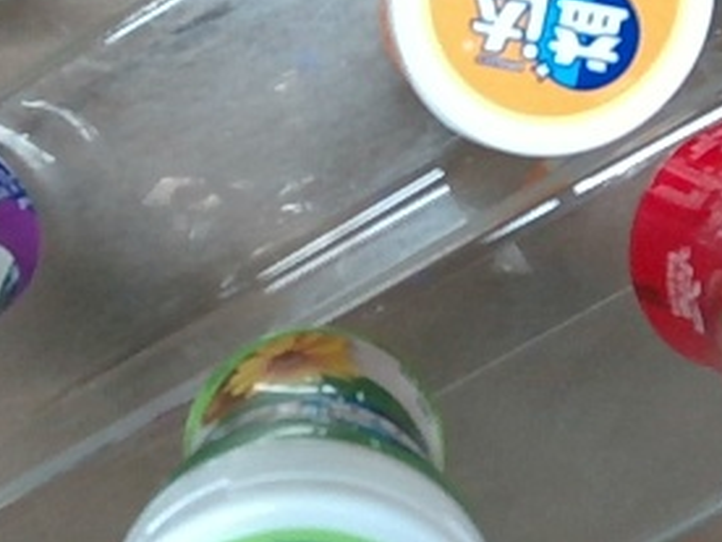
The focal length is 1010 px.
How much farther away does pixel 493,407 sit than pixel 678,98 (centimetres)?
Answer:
16 cm
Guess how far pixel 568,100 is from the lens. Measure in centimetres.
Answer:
17 cm
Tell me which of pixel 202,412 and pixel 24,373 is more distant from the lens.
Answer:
pixel 24,373
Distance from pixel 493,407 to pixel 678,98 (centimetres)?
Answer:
18 cm
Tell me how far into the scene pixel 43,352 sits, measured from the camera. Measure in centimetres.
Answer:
35 cm
